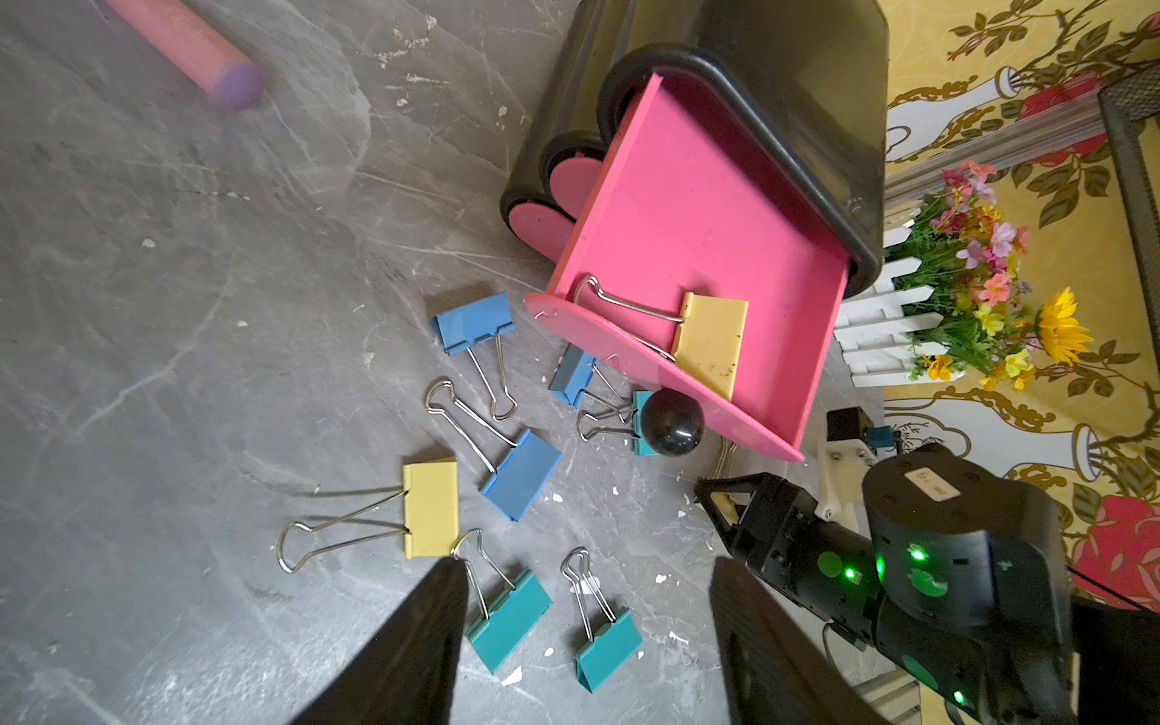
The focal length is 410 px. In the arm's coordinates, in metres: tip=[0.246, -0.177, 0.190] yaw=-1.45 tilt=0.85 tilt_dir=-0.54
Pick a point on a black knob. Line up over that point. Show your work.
Black knob: at (670, 414)
Where the gripper would land: (413, 488)
Error right in the picture ≈ 0.083 m
Error up in the picture ≈ 0.038 m
Picture right, in the arm's axes = (cos(yaw), sin(yaw)) = (cos(-1.45), sin(-1.45)) = (0.121, -0.993)
Picture up, in the arm's axes = (-sin(yaw), cos(yaw)) = (0.993, 0.121)
Move = error right · picture right + error up · picture up = 0.083 · (0.121, -0.993) + 0.038 · (0.993, 0.121) = (0.048, -0.078) m
New position = tip + move = (0.246, -0.177) + (0.048, -0.078) = (0.294, -0.255) m
Distance to move = √(0.048² + (-0.078)²) = 0.092 m
Already lined up (within 0.02 m)? 0.092 ≥ 0.02, so no
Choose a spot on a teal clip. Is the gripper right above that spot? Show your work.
Teal clip: at (505, 623)
Where the gripper would land: (413, 488)
Error right in the picture ≈ 0.058 m
Error up in the picture ≈ -0.081 m
Picture right, in the arm's axes = (cos(yaw), sin(yaw)) = (cos(-1.45), sin(-1.45)) = (0.121, -0.993)
Picture up, in the arm's axes = (-sin(yaw), cos(yaw)) = (0.993, 0.121)
Move = error right · picture right + error up · picture up = 0.058 · (0.121, -0.993) + (-0.081) · (0.993, 0.121) = (-0.073, -0.067) m
New position = tip + move = (0.246, -0.177) + (-0.073, -0.067) = (0.173, -0.244) m
Distance to move = √((-0.073)² + (-0.067)²) = 0.099 m
Lined up (within 0.02 m)? 0.099 ≥ 0.02, so no
